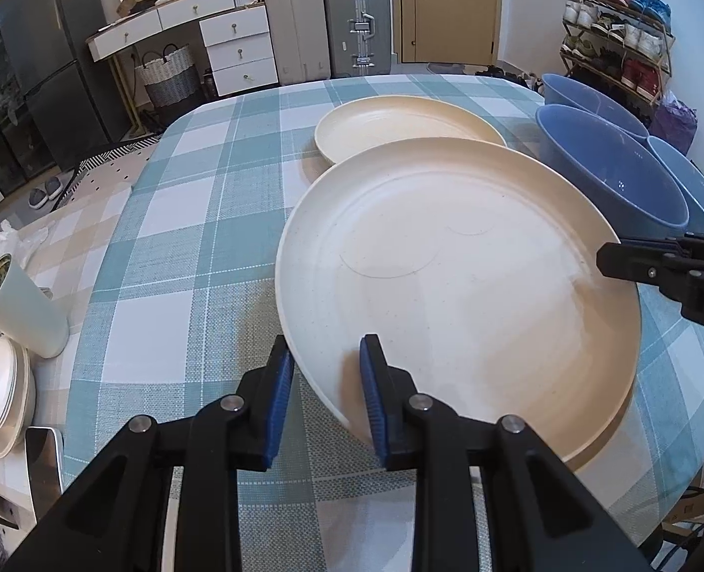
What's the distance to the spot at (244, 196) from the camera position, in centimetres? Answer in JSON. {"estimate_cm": 30.3}
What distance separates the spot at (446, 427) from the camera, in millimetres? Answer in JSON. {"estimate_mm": 68}
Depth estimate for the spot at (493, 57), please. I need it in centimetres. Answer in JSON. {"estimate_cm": 223.5}
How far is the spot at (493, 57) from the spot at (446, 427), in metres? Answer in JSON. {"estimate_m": 3.505}
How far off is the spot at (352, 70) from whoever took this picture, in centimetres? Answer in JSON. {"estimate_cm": 170.5}
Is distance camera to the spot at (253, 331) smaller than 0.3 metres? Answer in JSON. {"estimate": true}
